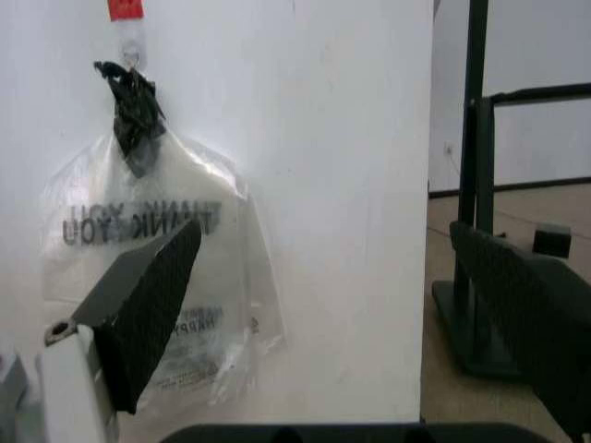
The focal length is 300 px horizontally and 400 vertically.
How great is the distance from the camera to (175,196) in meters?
0.50

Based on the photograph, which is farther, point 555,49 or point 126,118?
point 555,49

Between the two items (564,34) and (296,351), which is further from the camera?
(564,34)

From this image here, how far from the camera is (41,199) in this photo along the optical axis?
1.633 feet

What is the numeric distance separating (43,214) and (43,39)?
210 millimetres

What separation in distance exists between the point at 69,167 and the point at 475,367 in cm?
99.3

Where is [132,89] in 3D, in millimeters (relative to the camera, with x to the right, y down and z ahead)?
(-248, -157, 461)

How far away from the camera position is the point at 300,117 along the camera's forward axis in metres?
0.53

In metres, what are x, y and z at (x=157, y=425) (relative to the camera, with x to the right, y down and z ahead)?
(-0.227, 0.253, 0.500)

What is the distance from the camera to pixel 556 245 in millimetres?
1673

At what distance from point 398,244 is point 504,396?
1.619 ft

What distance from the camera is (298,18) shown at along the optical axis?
1.664 ft

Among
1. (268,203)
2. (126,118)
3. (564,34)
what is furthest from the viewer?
(564,34)

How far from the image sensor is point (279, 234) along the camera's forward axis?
1.830 feet

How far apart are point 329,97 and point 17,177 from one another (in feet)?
1.75

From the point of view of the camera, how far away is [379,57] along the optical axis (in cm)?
53.6

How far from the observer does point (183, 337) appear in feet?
1.71

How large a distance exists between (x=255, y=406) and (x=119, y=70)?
513 mm

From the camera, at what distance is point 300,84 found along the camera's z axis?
1.718 ft

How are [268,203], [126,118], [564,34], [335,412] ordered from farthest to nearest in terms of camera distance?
[564,34], [335,412], [268,203], [126,118]

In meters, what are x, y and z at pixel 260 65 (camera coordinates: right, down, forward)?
(-0.054, -0.205, 0.510)

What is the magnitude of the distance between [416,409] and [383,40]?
582 millimetres
